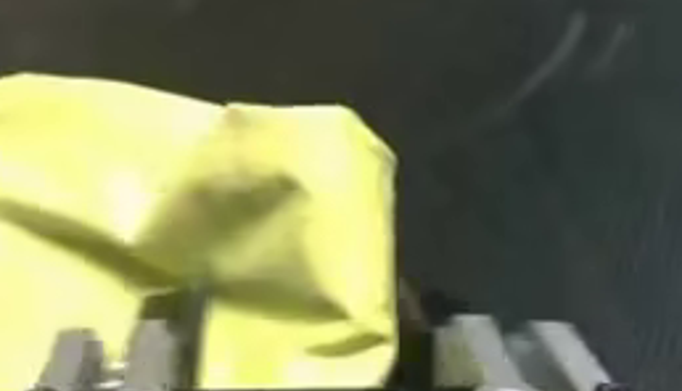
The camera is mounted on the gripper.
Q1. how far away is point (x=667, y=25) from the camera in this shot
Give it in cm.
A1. 28.8 cm

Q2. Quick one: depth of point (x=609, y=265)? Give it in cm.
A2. 22.5 cm

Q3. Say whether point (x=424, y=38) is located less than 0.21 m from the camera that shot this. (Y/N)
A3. N

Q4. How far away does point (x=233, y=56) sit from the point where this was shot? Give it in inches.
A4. 15.2 in

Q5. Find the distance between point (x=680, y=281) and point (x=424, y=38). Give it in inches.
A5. 6.1 in

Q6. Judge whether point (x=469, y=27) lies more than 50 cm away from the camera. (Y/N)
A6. N

